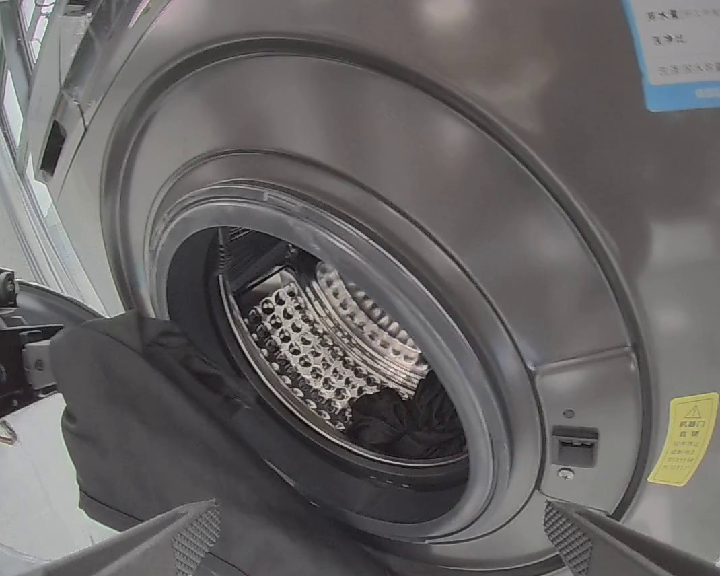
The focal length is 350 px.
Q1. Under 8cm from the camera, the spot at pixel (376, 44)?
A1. no

